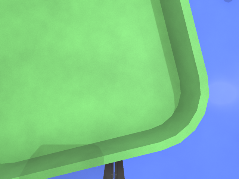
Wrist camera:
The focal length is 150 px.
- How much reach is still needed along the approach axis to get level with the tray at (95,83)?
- 26 mm
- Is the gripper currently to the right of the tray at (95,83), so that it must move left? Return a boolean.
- true
